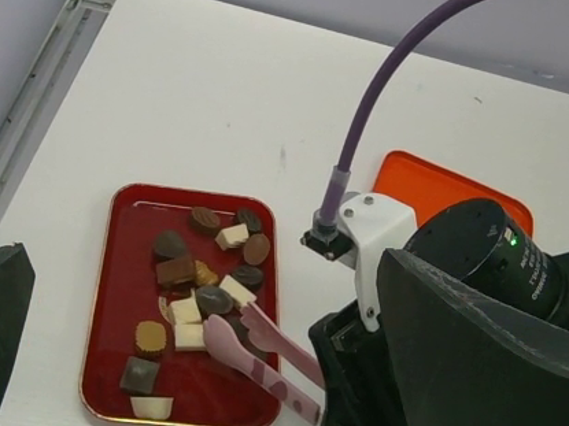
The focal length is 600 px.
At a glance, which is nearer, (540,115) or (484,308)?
(484,308)

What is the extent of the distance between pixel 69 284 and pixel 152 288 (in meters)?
0.077

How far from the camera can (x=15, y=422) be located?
45.6cm

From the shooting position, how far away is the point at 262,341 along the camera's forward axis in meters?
0.506

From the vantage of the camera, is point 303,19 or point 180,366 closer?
point 180,366

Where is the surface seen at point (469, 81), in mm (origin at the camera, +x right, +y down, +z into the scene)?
(264, -190, 879)

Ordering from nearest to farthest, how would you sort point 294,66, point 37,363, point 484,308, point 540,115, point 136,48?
point 484,308 → point 37,363 → point 136,48 → point 294,66 → point 540,115

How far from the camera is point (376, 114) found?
2.578 ft

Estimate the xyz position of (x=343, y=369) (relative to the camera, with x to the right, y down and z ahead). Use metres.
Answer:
(0.033, 0.089, 0.349)

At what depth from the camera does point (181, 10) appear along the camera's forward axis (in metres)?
0.812

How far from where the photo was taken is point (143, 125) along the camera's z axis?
2.208 feet

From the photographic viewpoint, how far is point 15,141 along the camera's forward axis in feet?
2.096

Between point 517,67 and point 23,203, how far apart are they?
2.416 ft

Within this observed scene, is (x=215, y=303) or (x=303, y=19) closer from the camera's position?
(x=215, y=303)

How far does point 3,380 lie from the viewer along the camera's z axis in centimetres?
12.8

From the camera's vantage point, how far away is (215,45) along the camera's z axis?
78.5 centimetres

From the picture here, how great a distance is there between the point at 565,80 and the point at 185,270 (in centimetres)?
69.5

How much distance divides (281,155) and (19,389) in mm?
378

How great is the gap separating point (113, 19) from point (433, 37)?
465 mm

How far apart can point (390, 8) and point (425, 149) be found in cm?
22.9

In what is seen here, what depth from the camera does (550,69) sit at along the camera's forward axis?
3.030 feet

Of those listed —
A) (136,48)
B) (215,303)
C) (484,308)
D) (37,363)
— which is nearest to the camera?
(484,308)

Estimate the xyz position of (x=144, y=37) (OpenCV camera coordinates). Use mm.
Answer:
(-185, -231, 761)
